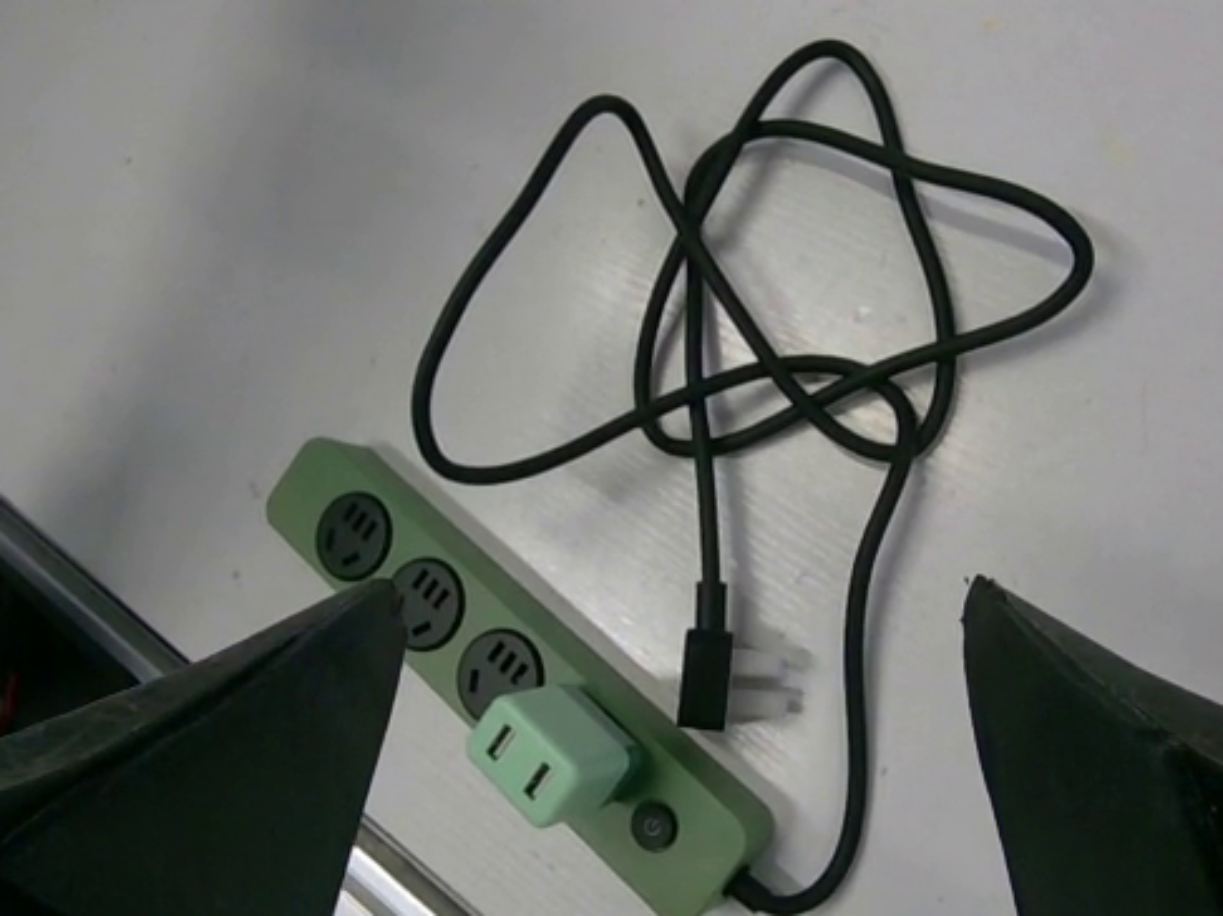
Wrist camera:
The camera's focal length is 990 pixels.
the green adapter span across - 5.0 cm.
farther from camera (the green adapter vs the power strip) - The power strip.
distance camera to the black plug - 34.4 cm.
